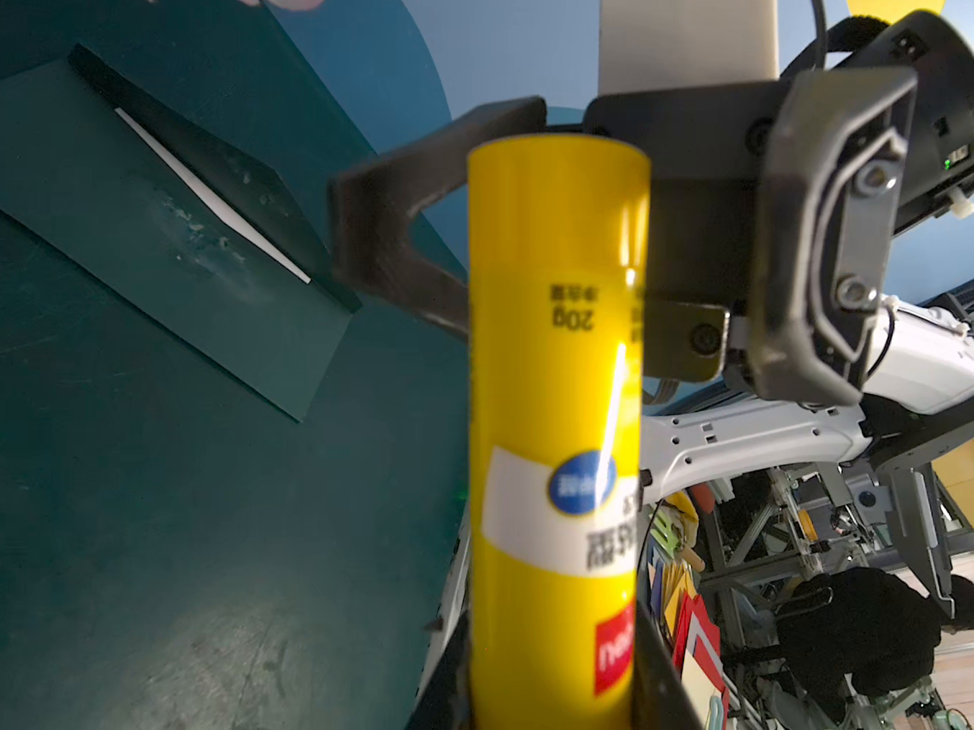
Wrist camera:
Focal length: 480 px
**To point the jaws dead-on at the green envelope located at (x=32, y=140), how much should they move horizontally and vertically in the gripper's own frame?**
Left 27cm / up 6cm.

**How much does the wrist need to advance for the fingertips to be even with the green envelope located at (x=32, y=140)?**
Approx. 21cm.

